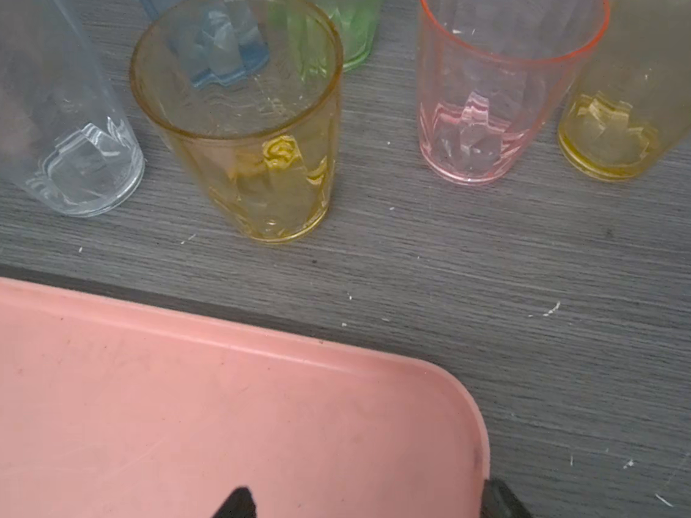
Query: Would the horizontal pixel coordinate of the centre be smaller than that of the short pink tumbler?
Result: yes
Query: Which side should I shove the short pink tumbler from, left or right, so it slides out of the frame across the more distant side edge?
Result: right
